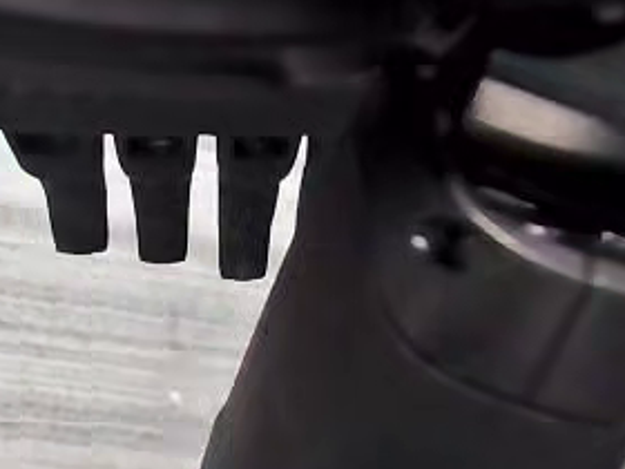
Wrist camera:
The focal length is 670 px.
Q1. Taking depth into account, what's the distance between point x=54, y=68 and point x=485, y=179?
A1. 4.0 cm

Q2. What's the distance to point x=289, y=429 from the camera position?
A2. 7.5 cm

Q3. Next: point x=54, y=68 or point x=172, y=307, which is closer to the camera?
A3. point x=54, y=68

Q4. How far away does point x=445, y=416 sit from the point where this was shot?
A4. 6.4 cm

